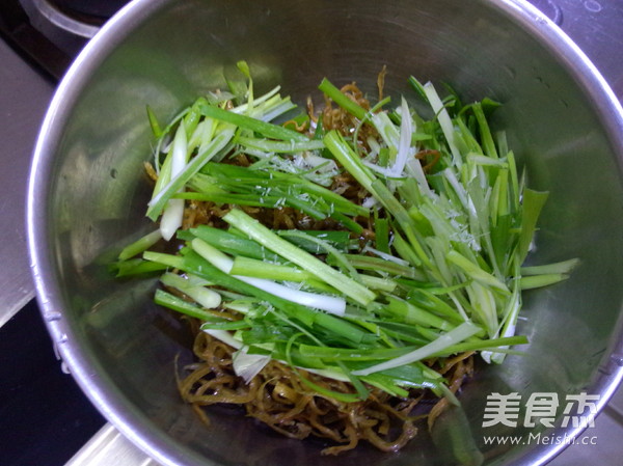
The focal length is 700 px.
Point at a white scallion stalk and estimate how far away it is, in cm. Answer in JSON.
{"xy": [270, 284], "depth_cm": 24.8}
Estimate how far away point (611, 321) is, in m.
0.235
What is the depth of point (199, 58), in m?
0.272
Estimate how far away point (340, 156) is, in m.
0.267
